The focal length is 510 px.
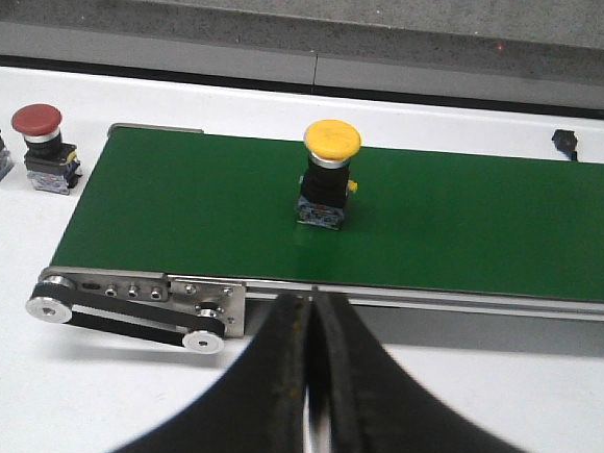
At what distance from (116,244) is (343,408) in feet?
0.999

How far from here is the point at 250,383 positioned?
0.079 meters

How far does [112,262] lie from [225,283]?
0.244 ft

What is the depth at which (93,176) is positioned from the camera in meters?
0.389

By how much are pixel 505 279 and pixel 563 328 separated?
107 millimetres

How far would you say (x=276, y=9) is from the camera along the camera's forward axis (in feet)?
1.781

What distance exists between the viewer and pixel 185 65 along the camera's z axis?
1.953ft

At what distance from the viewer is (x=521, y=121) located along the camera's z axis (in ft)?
1.996

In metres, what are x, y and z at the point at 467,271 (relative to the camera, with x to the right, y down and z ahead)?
(0.115, 0.031, 0.357)

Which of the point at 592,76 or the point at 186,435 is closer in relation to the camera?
the point at 186,435

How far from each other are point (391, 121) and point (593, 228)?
25.9cm

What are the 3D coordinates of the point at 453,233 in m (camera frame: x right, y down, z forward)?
(0.113, 0.005, 0.380)

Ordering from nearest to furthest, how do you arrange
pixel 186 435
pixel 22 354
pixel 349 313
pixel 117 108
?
pixel 186 435 < pixel 349 313 < pixel 22 354 < pixel 117 108

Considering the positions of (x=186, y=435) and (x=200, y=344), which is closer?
(x=186, y=435)

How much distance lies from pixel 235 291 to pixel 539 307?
207mm

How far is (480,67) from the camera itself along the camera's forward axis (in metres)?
0.575

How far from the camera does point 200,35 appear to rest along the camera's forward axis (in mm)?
563

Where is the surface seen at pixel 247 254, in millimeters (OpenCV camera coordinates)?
(-37, 19, 352)

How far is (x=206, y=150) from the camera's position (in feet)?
1.371

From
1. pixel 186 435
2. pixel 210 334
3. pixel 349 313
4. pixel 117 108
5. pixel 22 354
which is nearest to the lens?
pixel 186 435

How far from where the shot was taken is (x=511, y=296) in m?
0.348

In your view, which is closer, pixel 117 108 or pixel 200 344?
pixel 200 344

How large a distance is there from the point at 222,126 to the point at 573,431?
1.379 feet
